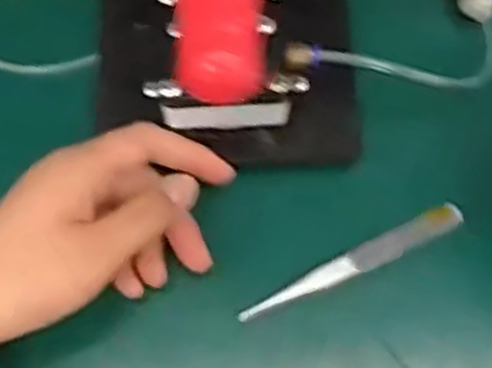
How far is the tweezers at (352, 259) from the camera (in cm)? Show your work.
Edges: (240, 322), (460, 211)
Actual size across the view ≈ 11.5 cm
Size in the image = √((460 - 240)² + (322 - 211)²) = 246 px
Focal length ≈ 740 px
Distance from the camera = focal length · actual size / size in the image = 740 · 11.5 / 246 = 34.6 cm
